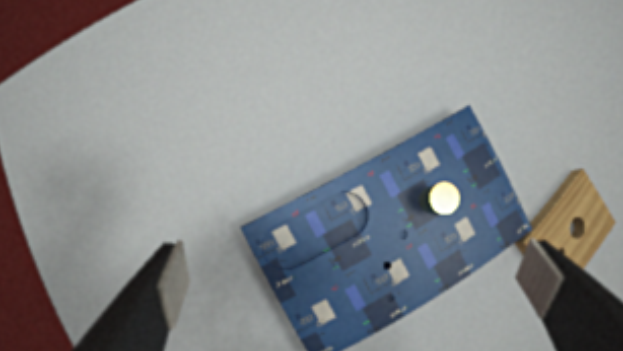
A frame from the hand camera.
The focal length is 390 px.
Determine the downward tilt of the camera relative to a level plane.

83 deg

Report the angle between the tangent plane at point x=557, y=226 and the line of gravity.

89 deg

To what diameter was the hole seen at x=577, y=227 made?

0.7 inches

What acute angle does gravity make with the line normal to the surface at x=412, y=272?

0 deg

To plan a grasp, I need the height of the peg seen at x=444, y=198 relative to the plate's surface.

0.9 inches

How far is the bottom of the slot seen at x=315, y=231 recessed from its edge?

0.3 inches

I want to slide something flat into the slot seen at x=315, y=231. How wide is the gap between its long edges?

1.2 inches

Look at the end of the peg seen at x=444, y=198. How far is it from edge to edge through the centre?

0.7 inches

